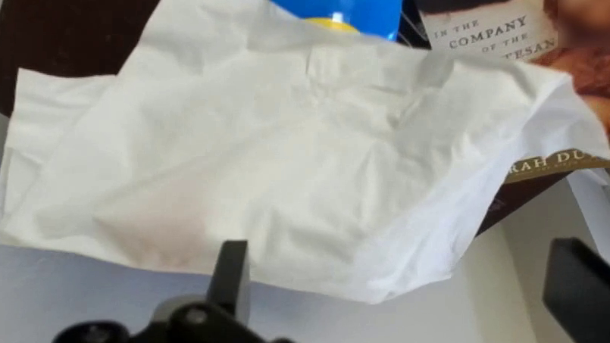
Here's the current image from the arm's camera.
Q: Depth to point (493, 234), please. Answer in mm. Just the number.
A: 1465
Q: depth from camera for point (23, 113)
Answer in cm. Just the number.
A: 18.9
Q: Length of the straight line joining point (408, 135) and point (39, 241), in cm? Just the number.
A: 11.7
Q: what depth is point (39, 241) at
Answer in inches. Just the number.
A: 6.5
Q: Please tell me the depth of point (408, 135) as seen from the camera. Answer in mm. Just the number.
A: 175
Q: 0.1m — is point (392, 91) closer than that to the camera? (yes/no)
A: No
